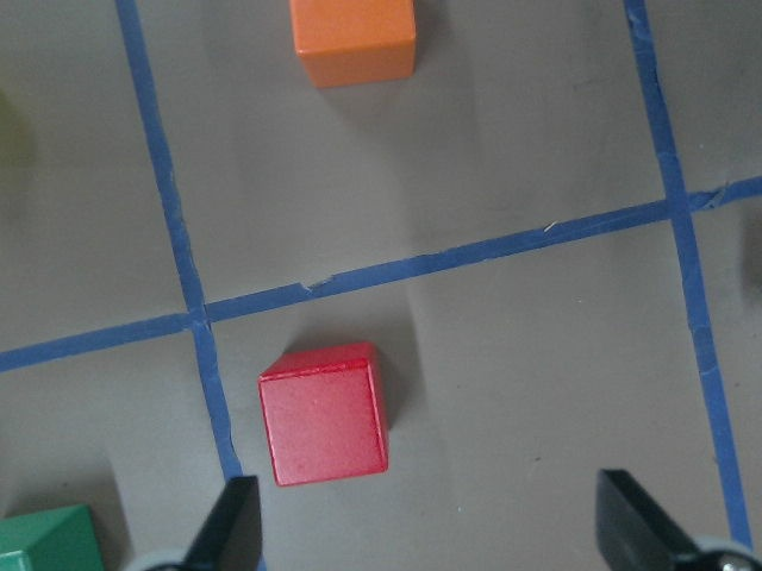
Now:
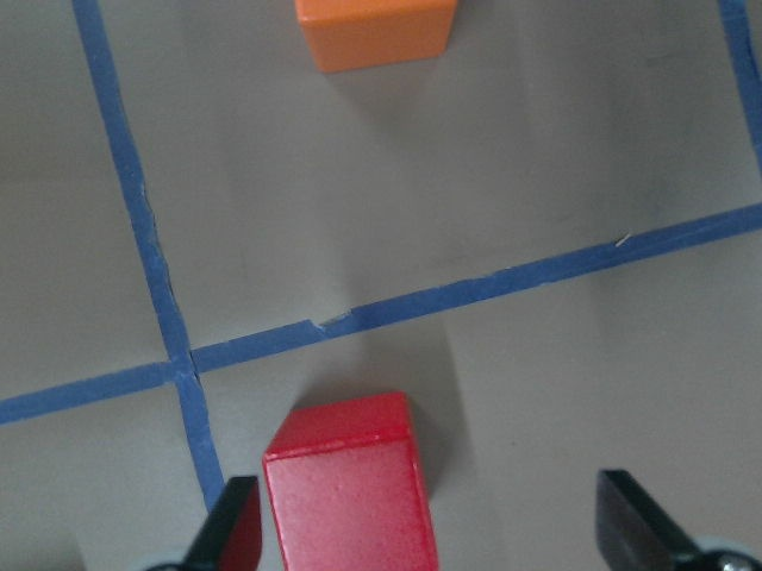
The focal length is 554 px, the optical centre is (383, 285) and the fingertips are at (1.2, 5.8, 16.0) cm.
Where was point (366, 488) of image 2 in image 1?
[334, 403]
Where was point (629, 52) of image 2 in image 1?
[559, 78]
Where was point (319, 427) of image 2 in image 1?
[302, 361]
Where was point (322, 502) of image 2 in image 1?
[301, 413]
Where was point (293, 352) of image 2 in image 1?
[286, 308]
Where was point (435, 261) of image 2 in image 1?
[400, 239]
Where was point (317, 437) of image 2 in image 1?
[299, 365]
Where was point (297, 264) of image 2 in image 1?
[291, 239]
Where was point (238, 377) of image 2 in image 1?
[242, 327]
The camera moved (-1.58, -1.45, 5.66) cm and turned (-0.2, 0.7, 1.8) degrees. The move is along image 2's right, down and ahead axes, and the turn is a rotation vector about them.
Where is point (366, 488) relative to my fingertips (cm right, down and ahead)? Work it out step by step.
Match in image 1: (334, 403)
Lens distortion: small
Corrected for the turn = (334, 403) rotated by (0.2, -0.7, -1.8) degrees = (331, 403)
Parallax in y = 403 - 488 = -85 px
Pixels from centre = 403 - 285 = 118 px
Depth = (focal length × move down - pixels from centre × move ahead) / parallax = (554 × (-1.45) - 118 × 5.66) / (-85) = (-803.3 - 667.88) / (-85) = -1471.18 / (-85) = 17.3 cm
Right of the camera = (x - centre x) × depth / focal length = (366 - 383) × 17.3 / 554 = -0.5 cm
Down from the camera = (y - centre y) × depth / focal length = (488 - 285) × 17.3 / 554 = 6.3 cm
From the fingertips = (right, down, depth) - fingertips = (-0.5, 6.3, 17.3) - (1.2, 5.8, 16.0) = (-1.7, 0.5, 1.3) cm
Would the fingertips close on that exact spot? maybe
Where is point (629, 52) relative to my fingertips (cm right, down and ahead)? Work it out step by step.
Match in image 1: (559, 78)
Lens distortion: small
Corrected for the turn = (559, 78) rotated by (0.2, -0.7, -1.8) degrees = (545, 71)
Parallax in x = 545 - 629 = -84 px
Pixels from centre = 545 - 383 = 162 px
Depth = (focal length × move right - pixels from centre × move ahead) / parallax = (554 × (-1.58) - 162 × 5.66) / (-84) = (-875.32 - 916.92) / (-84) = -1792.24 / (-84) = 21.3 cm
Right of the camera = (x - centre x) × depth / focal length = (629 - 383) × 21.3 / 554 = 9.5 cm
Down from the camera = (y - centre y) × depth / focal length = (52 - 285) × 21.3 / 554 = -9.0 cm
From the fingertips = (right, down, depth) - fingertips = (9.5, -9.0, 21.3) - (1.2, 5.8, 16.0) = (8.3, -14.8, 5.3) cm
Would the fingertips close on that exact spot? no
